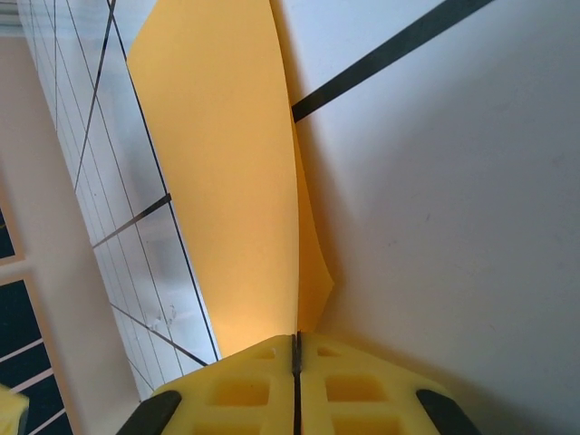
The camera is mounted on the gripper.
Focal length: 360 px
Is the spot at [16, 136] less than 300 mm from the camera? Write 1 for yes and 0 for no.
0

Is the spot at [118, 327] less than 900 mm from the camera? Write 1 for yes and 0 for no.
1

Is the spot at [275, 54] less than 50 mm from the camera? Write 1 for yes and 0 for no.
0

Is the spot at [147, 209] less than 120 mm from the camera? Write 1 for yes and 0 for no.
0

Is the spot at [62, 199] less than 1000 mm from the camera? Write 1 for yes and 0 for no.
1

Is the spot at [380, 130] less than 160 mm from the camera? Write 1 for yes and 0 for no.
1

